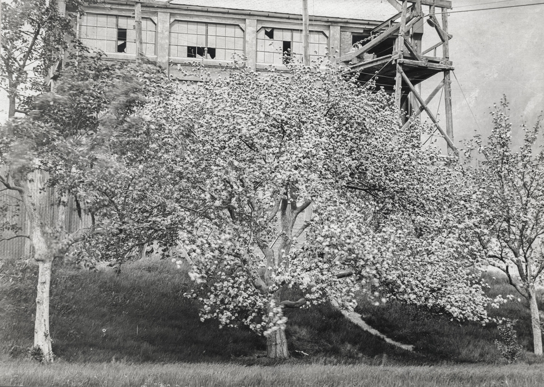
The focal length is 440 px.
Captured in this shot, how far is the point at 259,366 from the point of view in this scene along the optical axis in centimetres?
1349

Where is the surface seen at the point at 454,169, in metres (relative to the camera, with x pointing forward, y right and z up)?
(16.08, 6.60, 0.86)

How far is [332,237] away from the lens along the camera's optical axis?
38.7ft

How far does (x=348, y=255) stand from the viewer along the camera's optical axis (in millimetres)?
11812

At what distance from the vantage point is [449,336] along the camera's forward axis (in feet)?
64.1

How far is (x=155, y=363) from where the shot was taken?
1377 cm

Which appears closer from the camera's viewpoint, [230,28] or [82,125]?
[82,125]

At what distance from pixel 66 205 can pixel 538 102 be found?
1514 centimetres

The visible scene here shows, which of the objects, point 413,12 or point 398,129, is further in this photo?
point 413,12

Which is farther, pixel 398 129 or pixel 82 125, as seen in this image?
pixel 398 129

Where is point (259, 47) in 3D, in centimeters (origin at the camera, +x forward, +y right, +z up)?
(3067, -83, 1011)

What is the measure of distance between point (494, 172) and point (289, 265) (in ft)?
31.7

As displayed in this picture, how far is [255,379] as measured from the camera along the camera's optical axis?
10602mm

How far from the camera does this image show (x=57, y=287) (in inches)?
671

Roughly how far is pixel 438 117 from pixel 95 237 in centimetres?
1713

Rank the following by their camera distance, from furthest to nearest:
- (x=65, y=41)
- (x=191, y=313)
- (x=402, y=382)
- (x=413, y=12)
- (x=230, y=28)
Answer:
(x=230, y=28), (x=413, y=12), (x=191, y=313), (x=65, y=41), (x=402, y=382)

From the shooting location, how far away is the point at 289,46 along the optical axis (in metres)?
31.1

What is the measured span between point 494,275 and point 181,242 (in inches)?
799

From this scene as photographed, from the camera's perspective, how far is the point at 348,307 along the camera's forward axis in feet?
39.9

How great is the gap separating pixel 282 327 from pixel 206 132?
6173 millimetres

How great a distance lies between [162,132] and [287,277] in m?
5.43

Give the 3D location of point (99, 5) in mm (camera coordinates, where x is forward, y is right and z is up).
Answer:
(25719, -9979, 10899)

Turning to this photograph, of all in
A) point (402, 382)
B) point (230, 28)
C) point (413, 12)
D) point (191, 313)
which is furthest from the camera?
point (230, 28)
